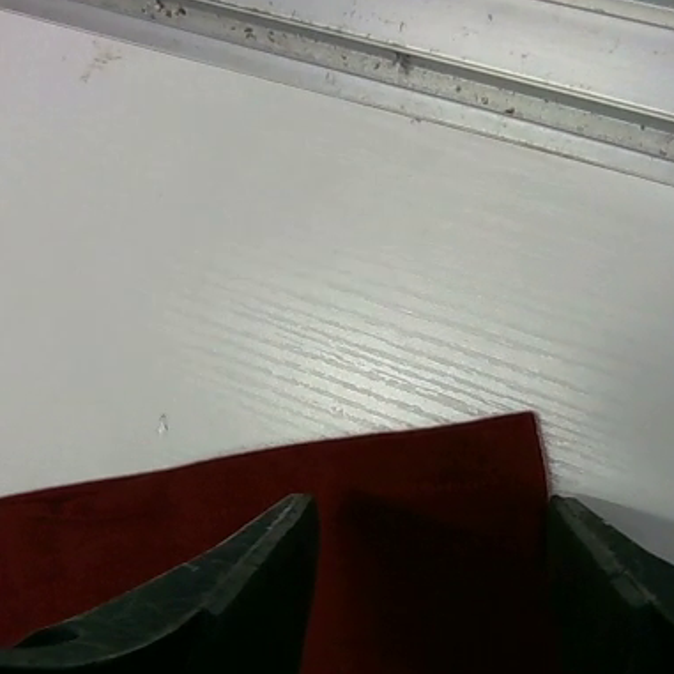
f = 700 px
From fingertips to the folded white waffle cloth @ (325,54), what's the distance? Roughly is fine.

There isn't a folded white waffle cloth in this view.

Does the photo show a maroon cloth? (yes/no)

Yes

